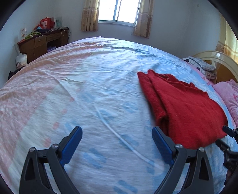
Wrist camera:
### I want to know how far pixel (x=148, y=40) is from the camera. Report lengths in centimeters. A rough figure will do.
157 centimeters

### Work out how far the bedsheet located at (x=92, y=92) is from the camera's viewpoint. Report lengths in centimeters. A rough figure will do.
19 centimeters

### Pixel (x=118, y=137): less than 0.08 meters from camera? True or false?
false

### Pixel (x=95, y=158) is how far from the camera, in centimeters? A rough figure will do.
10 centimeters

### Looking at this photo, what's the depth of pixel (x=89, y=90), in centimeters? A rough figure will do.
19 centimeters

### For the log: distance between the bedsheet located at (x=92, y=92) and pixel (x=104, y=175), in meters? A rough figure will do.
0.15 meters

